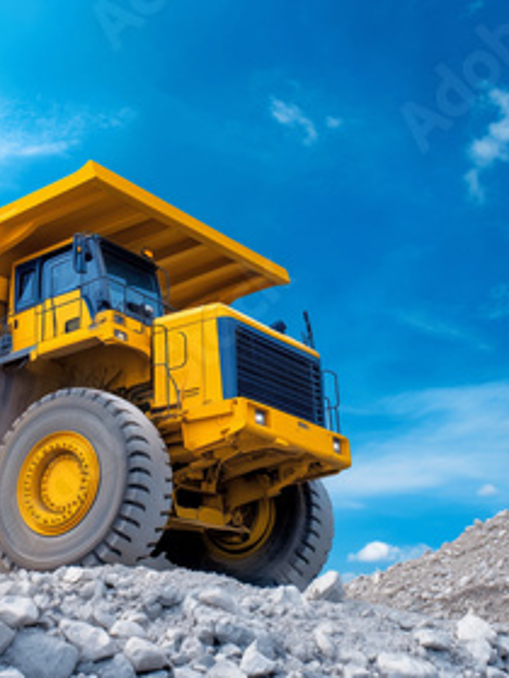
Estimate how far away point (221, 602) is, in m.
5.23
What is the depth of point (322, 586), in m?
6.27
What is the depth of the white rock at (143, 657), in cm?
444.5
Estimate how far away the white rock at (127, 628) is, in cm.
474.6
